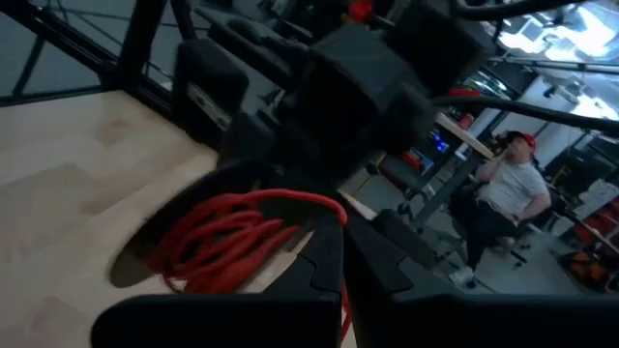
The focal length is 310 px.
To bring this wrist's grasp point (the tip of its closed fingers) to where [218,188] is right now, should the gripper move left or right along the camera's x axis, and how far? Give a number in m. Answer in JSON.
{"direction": "left", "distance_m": 0.044}

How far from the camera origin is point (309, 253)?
0.073 m

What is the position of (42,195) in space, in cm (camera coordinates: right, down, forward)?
(-29.4, 2.2, 33.6)

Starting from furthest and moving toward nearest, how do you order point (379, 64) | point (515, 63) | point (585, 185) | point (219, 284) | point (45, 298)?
point (515, 63)
point (585, 185)
point (45, 298)
point (379, 64)
point (219, 284)

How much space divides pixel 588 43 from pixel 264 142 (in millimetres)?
4861

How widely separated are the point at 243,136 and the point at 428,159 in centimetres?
324.0

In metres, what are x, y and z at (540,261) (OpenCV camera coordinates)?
(3.273, 1.239, 4.457)

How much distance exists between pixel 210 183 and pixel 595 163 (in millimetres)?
4578

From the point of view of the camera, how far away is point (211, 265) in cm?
10.2

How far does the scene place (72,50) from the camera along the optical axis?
0.582m

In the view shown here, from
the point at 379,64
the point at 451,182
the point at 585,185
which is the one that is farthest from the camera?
the point at 585,185

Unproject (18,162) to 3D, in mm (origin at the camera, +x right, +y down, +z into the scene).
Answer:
(-334, -14, 352)

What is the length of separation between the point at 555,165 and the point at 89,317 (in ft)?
14.722

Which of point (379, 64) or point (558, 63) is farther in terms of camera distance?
point (558, 63)

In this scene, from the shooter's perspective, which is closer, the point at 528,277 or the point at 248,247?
the point at 248,247

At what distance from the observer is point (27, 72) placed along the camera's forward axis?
1.580ft

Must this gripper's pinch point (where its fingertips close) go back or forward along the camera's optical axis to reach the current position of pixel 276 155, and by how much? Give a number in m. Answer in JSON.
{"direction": "forward", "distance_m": 0.060}

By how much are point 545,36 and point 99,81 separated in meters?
4.834

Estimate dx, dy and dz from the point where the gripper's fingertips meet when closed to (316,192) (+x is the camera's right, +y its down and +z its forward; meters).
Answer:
(-0.008, -0.010, 0.053)

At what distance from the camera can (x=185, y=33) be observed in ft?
1.771

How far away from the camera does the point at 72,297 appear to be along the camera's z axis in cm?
27.7

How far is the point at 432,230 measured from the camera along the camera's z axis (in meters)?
2.988

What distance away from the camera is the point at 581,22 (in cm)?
351.1

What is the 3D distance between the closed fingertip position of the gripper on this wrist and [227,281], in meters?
0.042

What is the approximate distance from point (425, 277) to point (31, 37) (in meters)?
0.789

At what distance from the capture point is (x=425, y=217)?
2.592 metres

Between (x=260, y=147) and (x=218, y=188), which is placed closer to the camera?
(x=218, y=188)
